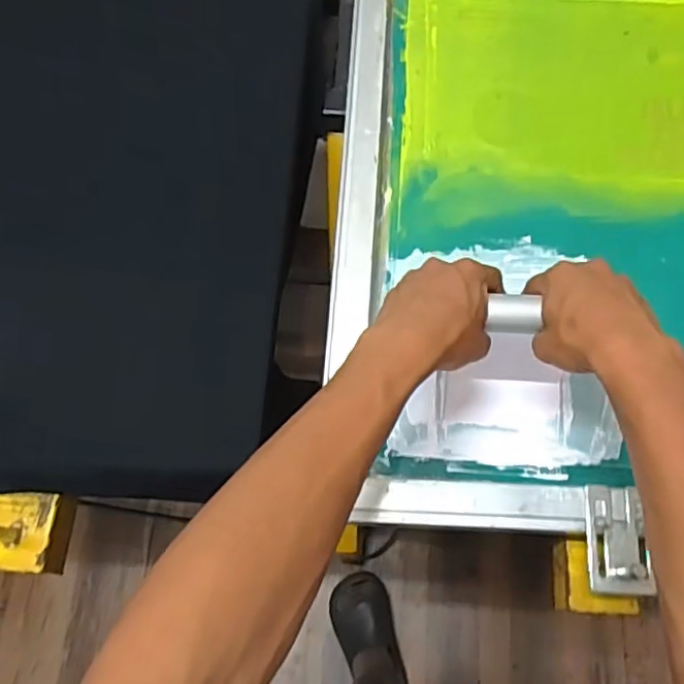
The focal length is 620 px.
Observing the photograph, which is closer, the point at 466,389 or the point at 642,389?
the point at 642,389

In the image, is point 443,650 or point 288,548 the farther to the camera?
point 443,650

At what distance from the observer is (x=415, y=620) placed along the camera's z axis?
1.254m

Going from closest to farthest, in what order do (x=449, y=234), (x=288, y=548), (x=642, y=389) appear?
(x=288, y=548)
(x=642, y=389)
(x=449, y=234)

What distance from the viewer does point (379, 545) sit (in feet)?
4.235

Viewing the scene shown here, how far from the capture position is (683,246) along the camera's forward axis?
0.580m

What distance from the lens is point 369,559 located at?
4.207ft

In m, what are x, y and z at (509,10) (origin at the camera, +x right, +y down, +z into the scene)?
(0.187, -0.362, 0.702)

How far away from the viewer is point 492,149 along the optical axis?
2.099 ft

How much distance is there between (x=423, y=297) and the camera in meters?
0.407

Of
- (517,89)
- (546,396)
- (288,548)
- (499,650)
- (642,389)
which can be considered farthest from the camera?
(499,650)

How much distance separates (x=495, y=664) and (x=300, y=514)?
1133mm

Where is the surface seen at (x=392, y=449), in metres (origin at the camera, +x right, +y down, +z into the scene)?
(0.045, 0.092, 0.523)

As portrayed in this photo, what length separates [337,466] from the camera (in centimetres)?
30.8

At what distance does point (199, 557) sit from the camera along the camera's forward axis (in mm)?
260

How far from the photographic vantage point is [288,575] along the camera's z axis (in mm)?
273

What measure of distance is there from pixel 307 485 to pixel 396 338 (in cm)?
11.6

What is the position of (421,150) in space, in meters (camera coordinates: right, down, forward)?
(0.084, -0.193, 0.644)

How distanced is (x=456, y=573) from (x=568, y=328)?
1018mm

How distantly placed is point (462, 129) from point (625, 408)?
0.404 meters

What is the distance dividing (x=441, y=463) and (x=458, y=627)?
34.96 inches

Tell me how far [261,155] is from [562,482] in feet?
1.449

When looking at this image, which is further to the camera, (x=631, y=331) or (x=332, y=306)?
(x=332, y=306)
